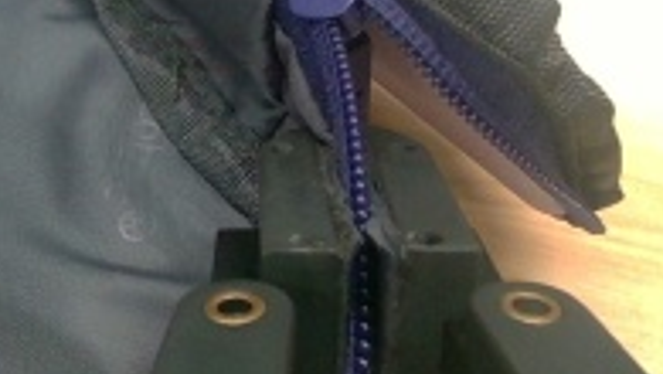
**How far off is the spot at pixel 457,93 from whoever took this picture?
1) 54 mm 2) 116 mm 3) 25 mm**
2

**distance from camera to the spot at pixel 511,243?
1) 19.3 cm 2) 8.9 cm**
1

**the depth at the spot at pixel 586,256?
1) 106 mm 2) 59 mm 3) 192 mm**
3

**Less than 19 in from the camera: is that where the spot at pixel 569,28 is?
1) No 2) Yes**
2

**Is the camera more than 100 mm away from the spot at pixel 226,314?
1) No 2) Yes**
1

